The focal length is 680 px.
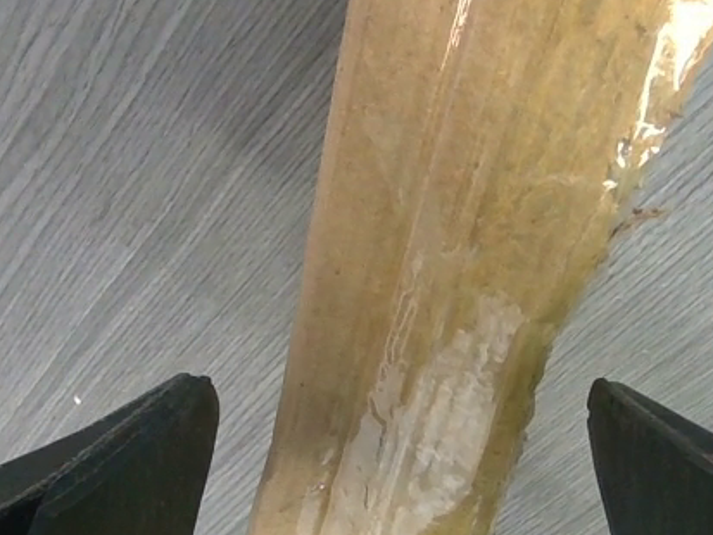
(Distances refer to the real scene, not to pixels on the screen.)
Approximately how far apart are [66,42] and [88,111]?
0.019 metres

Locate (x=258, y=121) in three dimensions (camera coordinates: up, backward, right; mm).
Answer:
(41, -199, -28)

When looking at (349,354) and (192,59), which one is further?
(192,59)

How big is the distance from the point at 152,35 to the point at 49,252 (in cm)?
8.0

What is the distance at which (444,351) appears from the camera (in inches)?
4.60

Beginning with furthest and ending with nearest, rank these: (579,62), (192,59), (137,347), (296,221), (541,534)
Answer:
1. (541,534)
2. (137,347)
3. (296,221)
4. (192,59)
5. (579,62)

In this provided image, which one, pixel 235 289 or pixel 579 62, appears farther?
pixel 235 289

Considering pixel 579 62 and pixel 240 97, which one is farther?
pixel 240 97

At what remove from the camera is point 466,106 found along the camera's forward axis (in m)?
0.103

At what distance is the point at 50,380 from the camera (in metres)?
0.249

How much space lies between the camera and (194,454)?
0.454 ft

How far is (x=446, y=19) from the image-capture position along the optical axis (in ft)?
0.325

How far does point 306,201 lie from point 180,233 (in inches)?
1.64

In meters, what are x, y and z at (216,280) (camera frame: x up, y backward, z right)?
(-0.004, -0.225, -0.045)

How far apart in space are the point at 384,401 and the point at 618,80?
0.066 m

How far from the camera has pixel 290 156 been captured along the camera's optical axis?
204 millimetres

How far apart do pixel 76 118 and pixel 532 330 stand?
15.0cm

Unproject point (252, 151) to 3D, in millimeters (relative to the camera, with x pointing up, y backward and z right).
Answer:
(34, -204, -30)

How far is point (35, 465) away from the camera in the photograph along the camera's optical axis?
97mm

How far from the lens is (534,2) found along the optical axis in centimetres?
9.8

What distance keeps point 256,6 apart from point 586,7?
110 millimetres

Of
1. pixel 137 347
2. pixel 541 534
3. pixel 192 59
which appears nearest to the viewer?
pixel 192 59

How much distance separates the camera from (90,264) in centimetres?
22.6
